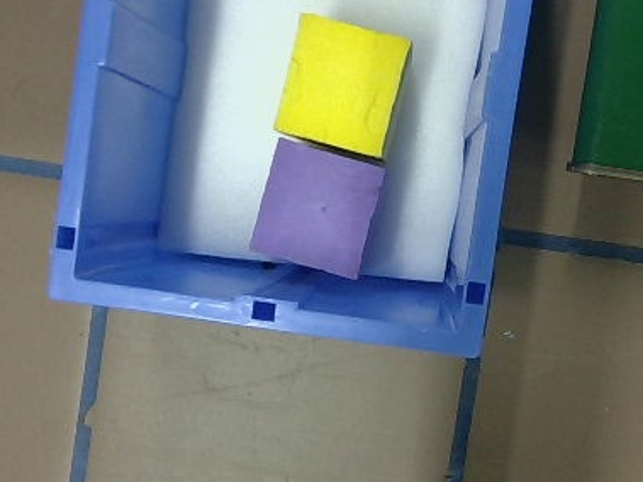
**Keeping the purple block @ (x=318, y=201) where it is, which way must the blue bin @ (x=111, y=263) be moved to reach it, right or left?
(1) left (2) right**
(2)

**Image-space vertical direction needed to move the yellow block @ (x=345, y=73) onto the purple block @ (x=318, y=201): up or down?
(1) up (2) down**
(2)

**Which way in the image, up or down, should the robot move the blue bin @ (x=111, y=263) to put it at the yellow block @ (x=345, y=73)?
(1) down (2) up**
(2)

**Along the horizontal axis of the image, is the yellow block @ (x=345, y=73) left or right of the blue bin @ (x=111, y=263)?
(1) right (2) left**
(1)

**In this gripper camera view, is the purple block @ (x=318, y=201) narrow enough to fit between fingers that open to 3 cm?
(1) No (2) Yes**
(1)

**Would you say the yellow block @ (x=345, y=73) is narrower than 4 cm?
(1) Yes (2) No**
(2)

